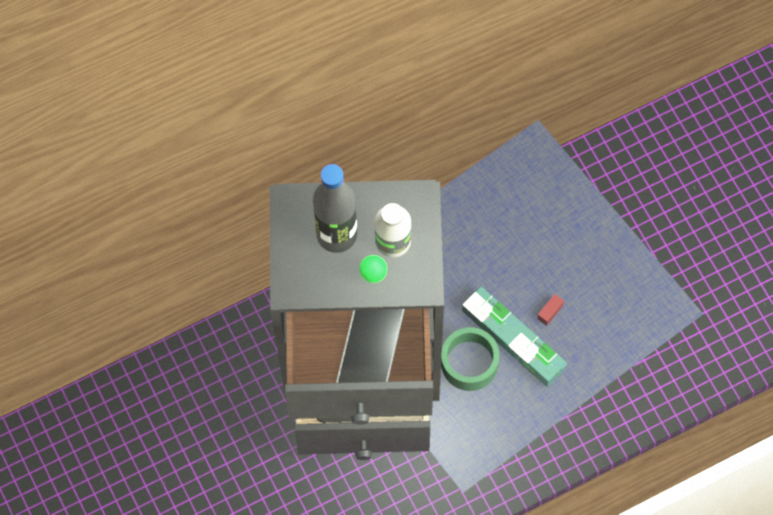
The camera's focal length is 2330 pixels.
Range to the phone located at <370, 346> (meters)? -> About 3.51 metres.
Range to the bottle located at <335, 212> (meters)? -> About 3.26 metres.
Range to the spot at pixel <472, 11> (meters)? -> About 4.79 metres.
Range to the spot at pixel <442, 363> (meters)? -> About 3.81 metres.
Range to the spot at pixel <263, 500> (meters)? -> About 3.78 metres.
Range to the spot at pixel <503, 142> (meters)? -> About 4.69 metres.
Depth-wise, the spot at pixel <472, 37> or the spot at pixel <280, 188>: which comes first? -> The spot at pixel <280, 188>.
